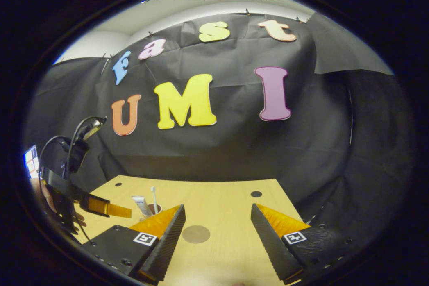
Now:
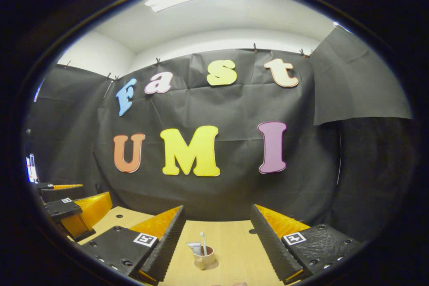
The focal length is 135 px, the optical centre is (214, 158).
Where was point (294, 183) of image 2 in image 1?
[301, 135]
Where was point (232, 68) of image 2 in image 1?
[225, 27]
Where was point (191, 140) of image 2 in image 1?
[185, 90]
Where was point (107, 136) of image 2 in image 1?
[105, 105]
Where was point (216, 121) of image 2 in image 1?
[210, 70]
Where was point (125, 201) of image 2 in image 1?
[124, 167]
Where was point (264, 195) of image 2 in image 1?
[269, 148]
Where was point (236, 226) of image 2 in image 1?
[237, 187]
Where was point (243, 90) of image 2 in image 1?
[237, 43]
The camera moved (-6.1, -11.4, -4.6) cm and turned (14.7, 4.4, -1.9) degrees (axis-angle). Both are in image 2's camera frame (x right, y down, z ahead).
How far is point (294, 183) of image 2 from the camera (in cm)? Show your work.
In image 1: (301, 135)
Lens distortion: too large to triangulate
Depth ≈ 60.8 cm
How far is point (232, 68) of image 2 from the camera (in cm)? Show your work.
In image 1: (225, 27)
Lens distortion: too large to triangulate
Depth ≈ 65.8 cm
